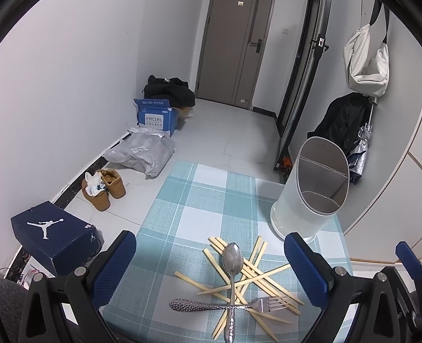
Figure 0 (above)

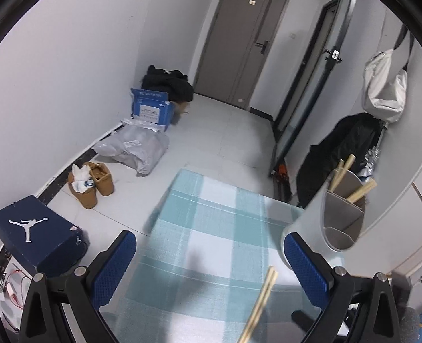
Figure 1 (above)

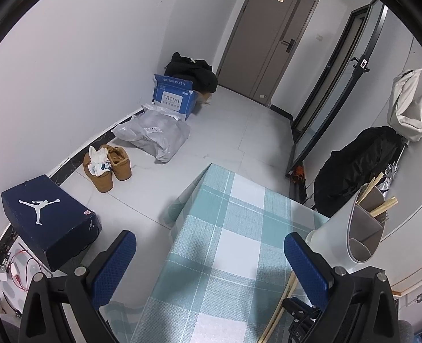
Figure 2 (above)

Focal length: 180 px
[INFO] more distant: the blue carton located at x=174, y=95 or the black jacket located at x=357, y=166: the blue carton
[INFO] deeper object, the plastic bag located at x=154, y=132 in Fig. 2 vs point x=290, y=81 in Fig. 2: point x=290, y=81 in Fig. 2
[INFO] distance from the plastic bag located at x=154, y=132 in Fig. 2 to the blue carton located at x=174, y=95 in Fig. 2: 465mm
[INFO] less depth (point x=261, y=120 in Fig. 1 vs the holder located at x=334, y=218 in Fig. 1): the holder located at x=334, y=218 in Fig. 1
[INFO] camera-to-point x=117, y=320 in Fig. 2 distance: 361mm
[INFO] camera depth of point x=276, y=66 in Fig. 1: 1941mm
